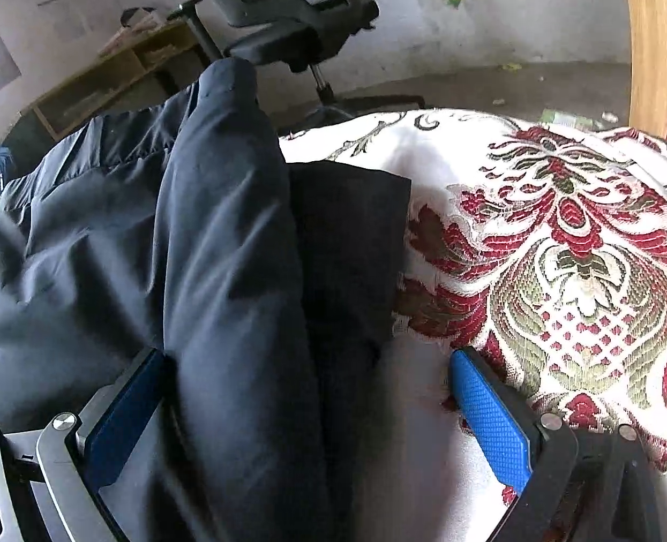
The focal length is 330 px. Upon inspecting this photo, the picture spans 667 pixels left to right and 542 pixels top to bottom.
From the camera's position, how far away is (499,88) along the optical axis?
1127mm

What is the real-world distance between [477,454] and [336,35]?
868mm

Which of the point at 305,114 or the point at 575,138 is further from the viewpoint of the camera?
the point at 305,114

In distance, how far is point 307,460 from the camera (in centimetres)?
7.0

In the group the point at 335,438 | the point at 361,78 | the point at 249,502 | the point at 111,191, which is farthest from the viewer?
the point at 361,78

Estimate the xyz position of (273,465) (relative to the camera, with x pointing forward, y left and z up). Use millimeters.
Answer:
(67, 13, -46)

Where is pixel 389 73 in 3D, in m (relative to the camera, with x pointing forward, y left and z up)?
(1.438, -0.306, 0.996)

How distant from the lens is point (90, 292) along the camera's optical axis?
0.332 ft

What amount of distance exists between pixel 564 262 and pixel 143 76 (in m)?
1.407

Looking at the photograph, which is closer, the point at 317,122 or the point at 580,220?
the point at 580,220

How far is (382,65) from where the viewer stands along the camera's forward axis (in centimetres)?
140.8

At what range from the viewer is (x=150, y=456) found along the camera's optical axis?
3.08 inches

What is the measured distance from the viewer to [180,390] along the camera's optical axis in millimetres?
83

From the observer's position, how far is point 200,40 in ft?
2.200

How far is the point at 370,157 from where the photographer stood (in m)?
0.194

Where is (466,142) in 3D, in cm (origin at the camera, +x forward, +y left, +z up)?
(15.6, -7.3, 6.7)

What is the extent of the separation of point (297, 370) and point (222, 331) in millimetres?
22

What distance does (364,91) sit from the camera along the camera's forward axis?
4.879ft

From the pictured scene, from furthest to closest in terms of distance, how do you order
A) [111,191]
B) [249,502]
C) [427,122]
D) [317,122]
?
[317,122], [427,122], [111,191], [249,502]

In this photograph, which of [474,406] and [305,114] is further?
[305,114]

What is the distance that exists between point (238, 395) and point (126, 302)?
0.063 metres

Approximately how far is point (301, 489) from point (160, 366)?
0.057 metres

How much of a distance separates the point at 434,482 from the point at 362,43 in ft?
5.644
